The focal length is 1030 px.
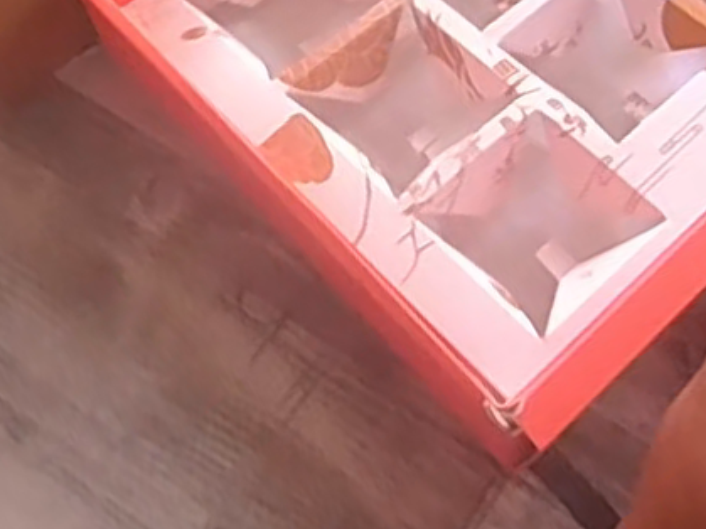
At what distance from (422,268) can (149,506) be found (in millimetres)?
164

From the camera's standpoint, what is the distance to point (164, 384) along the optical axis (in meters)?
0.52

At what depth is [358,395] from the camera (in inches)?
19.98

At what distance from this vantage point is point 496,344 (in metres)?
0.47

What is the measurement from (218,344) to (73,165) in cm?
13.7

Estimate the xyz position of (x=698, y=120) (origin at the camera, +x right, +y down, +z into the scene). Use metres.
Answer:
(0.173, -0.072, 0.499)

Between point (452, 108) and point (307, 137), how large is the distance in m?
0.09

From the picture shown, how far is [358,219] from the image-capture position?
502 mm

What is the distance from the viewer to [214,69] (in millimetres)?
547

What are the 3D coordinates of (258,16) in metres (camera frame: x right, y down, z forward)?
(-0.054, -0.146, 0.600)

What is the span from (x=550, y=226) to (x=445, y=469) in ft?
0.43

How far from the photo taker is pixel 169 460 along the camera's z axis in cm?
50.1

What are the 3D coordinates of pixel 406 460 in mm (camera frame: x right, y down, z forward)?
(27, 91, 492)

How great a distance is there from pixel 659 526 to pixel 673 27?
0.29m

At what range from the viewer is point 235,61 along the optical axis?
548 millimetres

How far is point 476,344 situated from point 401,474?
7.1 centimetres

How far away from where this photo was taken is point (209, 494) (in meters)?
0.49

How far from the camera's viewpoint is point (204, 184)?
1.849ft
